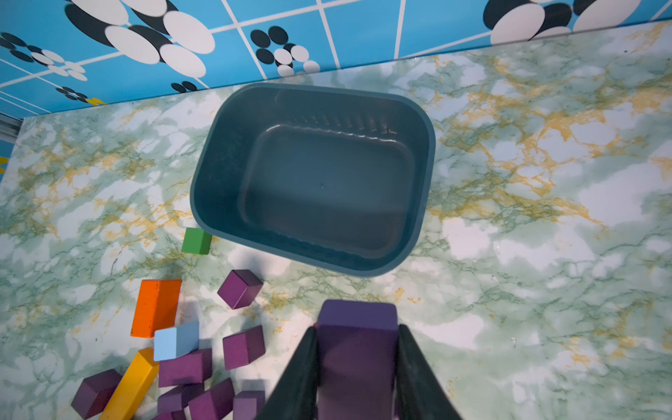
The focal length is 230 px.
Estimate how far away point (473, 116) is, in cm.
27.5
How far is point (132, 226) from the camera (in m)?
0.334
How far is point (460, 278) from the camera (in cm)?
24.1
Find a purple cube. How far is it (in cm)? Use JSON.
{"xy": [241, 286], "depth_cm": 25.5}
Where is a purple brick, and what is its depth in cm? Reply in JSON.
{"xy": [187, 369], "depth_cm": 26.0}
